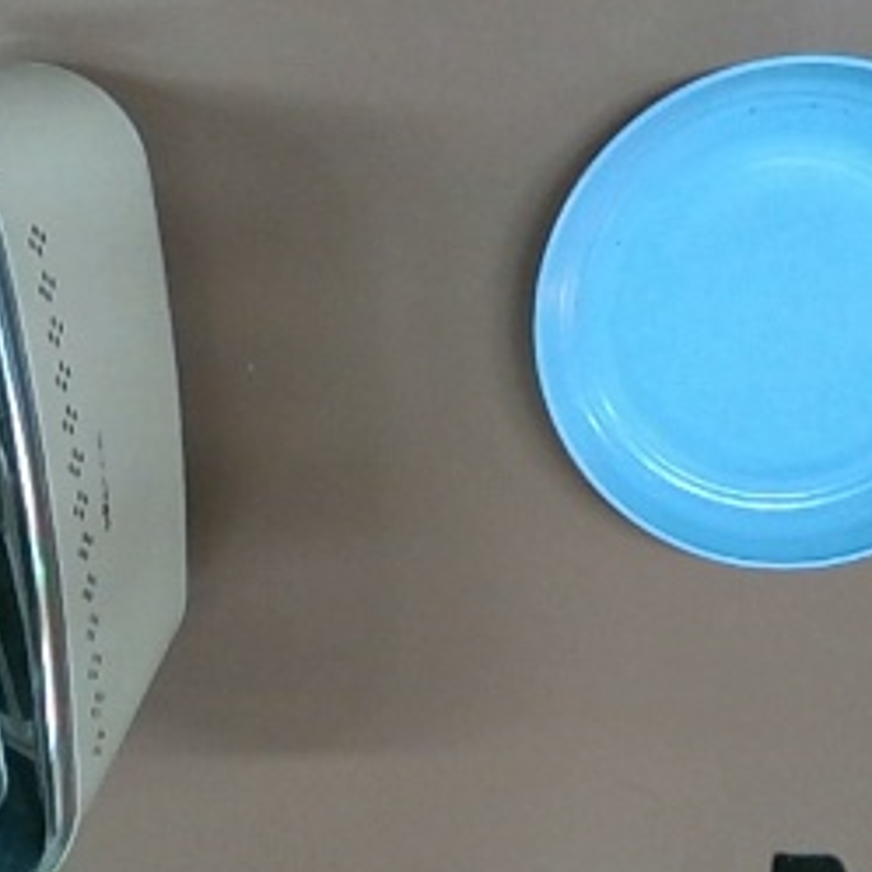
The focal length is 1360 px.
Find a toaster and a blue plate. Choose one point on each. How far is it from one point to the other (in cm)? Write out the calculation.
Toaster: pixel (89, 432), depth ~ 41.5 cm
Blue plate: pixel (803, 313), depth ~ 52.7 cm
Difference across the image ~ 25.0 cm
Depth difference = 52.7 - 41.5 = 11.2 cm
Distance = sqrt(difference across the image**2 + depth difference**2) = sqrt(25.0**2 + 11.2**2) = 27.4 cm
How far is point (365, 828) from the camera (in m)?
0.597
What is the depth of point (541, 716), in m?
0.581
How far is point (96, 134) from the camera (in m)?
0.458
